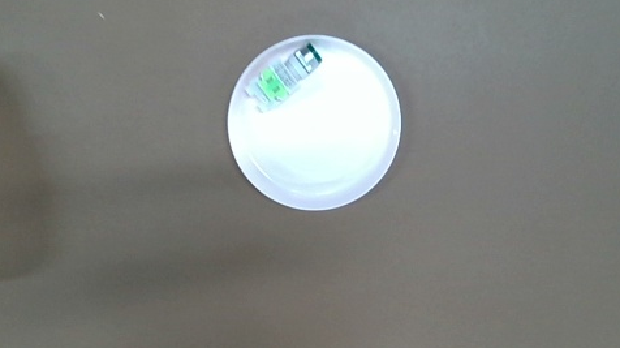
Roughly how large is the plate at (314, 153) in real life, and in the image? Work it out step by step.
Actual size ≈ 18.5 cm
Opposite edges: (314, 35), (314, 210)
Size in the image = 210 - 35 = 175 px
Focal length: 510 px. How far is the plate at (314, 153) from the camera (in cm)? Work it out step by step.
Distance from the camera = focal length × actual size / size in the image = 510 × 18.5 / 175 = 53.9 cm
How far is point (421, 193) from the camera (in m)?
0.562
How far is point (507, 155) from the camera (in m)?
0.550
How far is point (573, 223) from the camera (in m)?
0.564
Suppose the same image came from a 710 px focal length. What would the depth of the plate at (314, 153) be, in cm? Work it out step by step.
Distance from the camera = focal length × actual size / size in the image = 710 × 18.5 / 175 = 75.1 cm
